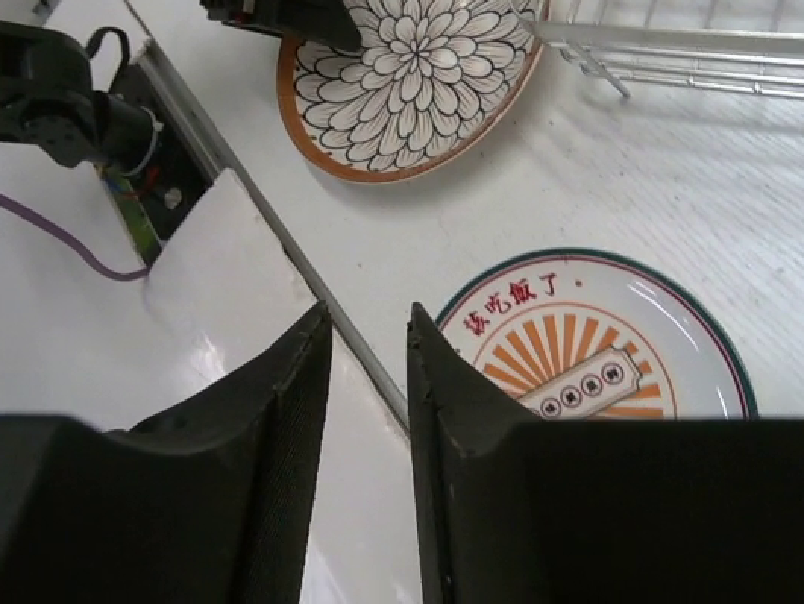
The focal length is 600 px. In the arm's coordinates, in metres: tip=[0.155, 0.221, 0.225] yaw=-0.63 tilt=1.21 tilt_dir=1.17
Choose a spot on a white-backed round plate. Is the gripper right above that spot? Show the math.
White-backed round plate: at (580, 331)
Where the gripper would land: (573, 366)
Error right in the picture: about 0.005 m
Error up in the picture: about 0.019 m
Picture right, in the arm's axes = (cos(yaw), sin(yaw)) = (cos(-0.63), sin(-0.63)) = (0.808, -0.589)
Picture up, in the arm's axes = (-sin(yaw), cos(yaw)) = (0.589, 0.808)
Move = error right * picture right + error up * picture up = 0.005 * (0.808, -0.589) + 0.019 * (0.589, 0.808) = (0.015, 0.012) m
Target = tip + move = (0.155, 0.221) + (0.015, 0.012) = (0.170, 0.233) m
Distance to move = sqrt(0.015^2 + 0.012^2) = 0.019 m
Lined up (within 0.02 m)? 0.019 < 0.02, so yes
